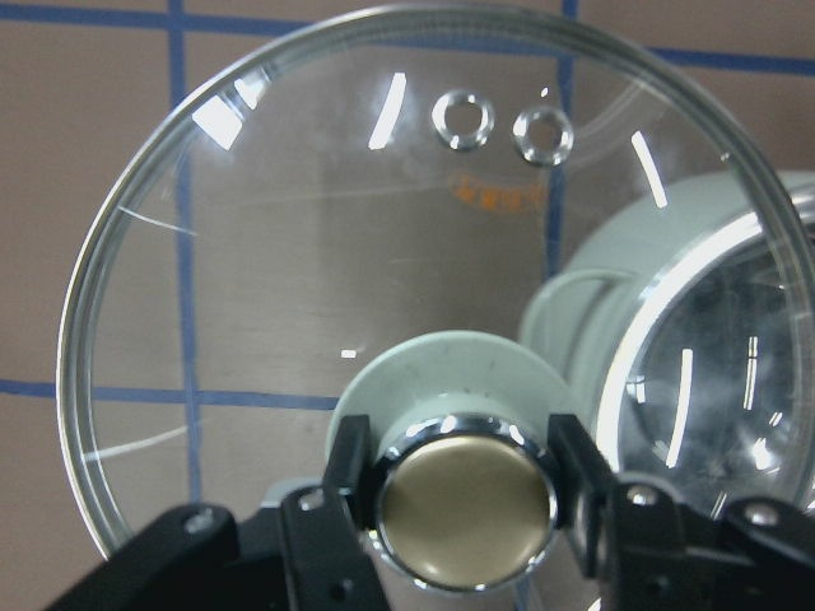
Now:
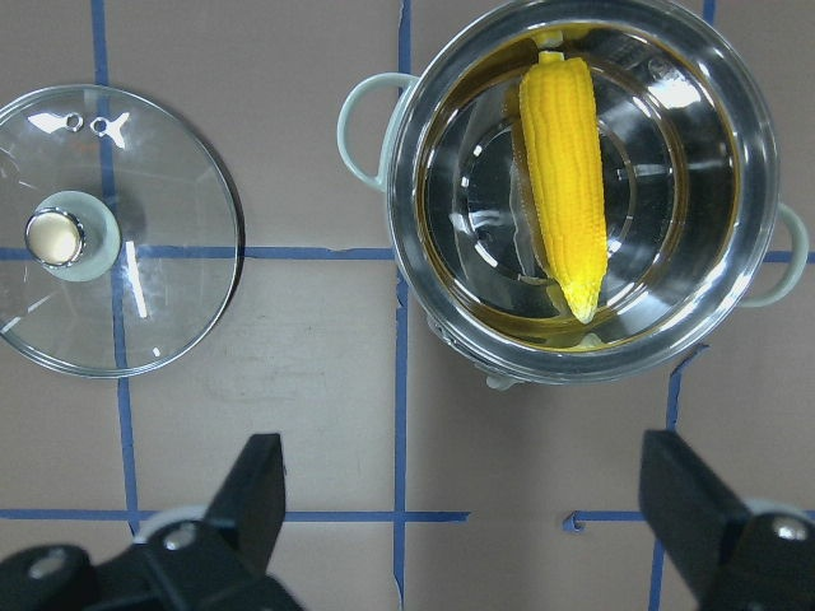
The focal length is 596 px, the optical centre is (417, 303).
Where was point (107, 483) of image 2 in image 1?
out of view
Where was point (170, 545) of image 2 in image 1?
on the gripper
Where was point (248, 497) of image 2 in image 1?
on the gripper
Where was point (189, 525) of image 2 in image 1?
on the gripper
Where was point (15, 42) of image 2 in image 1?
[82, 141]
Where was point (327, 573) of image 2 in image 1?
out of view
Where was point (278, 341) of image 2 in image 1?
hidden
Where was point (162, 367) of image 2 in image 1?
hidden
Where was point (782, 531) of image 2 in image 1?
on the gripper
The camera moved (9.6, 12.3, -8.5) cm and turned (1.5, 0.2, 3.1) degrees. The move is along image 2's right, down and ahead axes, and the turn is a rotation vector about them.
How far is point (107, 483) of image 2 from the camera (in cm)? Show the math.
In image 1: out of view, so can't triangulate
Estimated depth ≈ 52.5 cm
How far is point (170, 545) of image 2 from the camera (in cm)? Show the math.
In image 1: it moves with the camera, so can't triangulate
Estimated depth ≈ 9.6 cm
